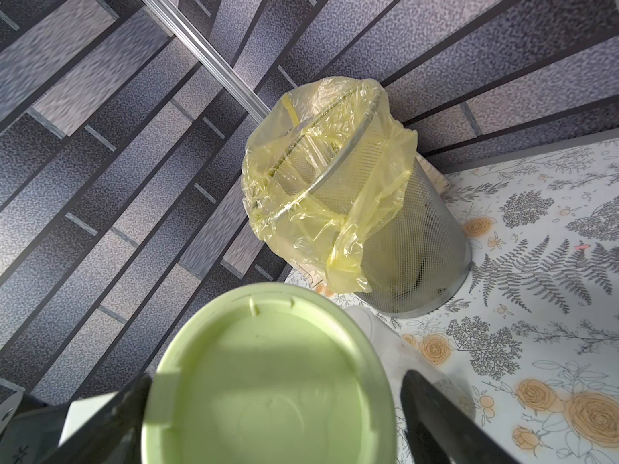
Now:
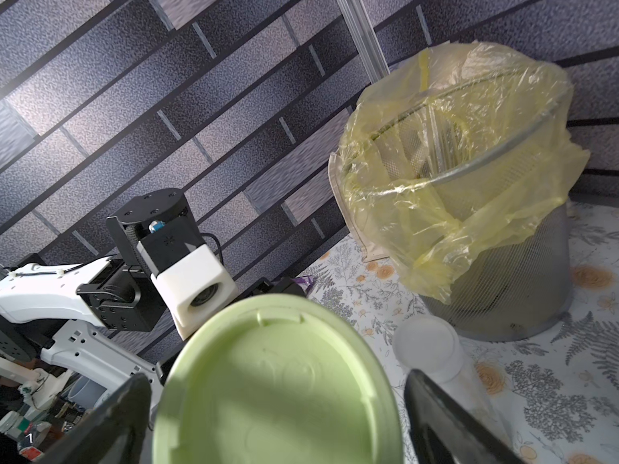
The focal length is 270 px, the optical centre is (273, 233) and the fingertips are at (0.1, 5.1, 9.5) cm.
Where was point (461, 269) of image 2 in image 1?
[359, 255]
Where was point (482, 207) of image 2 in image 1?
[356, 198]
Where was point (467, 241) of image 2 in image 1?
[353, 229]
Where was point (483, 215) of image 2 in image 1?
[358, 203]
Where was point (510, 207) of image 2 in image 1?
[375, 189]
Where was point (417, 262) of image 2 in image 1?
[328, 263]
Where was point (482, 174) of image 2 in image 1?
[344, 171]
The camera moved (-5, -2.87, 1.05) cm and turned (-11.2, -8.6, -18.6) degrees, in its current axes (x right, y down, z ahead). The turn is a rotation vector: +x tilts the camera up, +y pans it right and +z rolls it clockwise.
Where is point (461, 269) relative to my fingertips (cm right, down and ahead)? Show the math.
Same point in image 1: (359, 255)
Lens distortion: small
With the camera's turn undone = (359, 255) rotated by (11.2, 8.6, 18.6) degrees = (401, 237)
Disparity in x = 401 - 461 = -60 px
Pixels from centre = 401 - 273 = 128 px
Depth = (focal length · move right - pixels from centre · move ahead) / disparity = (270 · (-5) - 128 · 1.05) / (-60) = (-1350 - 134.4) / (-60) = -1484.4 / (-60) = 24.7 cm
Right of the camera ≈ 17.2 cm
Down from the camera ≈ 3.1 cm
From the fingertips = (right, down, depth) - fingertips = (17.2, 3.1, 24.7) - (0.1, 5.1, 9.5) = (17.1, -2.0, 15.2) cm
Between the fingers? no
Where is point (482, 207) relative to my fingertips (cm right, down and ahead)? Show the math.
Same point in image 1: (356, 198)
Lens distortion: small
With the camera's turn undone = (356, 198) rotated by (11.2, 8.6, 18.6) degrees = (423, 178)
Disparity in x = 423 - 482 = -59 px
Pixels from centre = 423 - 273 = 150 px
Depth = (focal length · move right - pixels from centre · move ahead) / disparity = (270 · (-5) - 150 · 1.05) / (-59) = (-1350 - 157.5) / (-59) = -1507.5 / (-59) = 25.6 cm
Right of the camera ≈ 19.8 cm
Down from the camera ≈ -2.3 cm
From the fingertips = (right, down, depth) - fingertips = (19.8, -2.3, 25.6) - (0.1, 5.1, 9.5) = (19.7, -7.4, 16.1) cm
Between the fingers? no
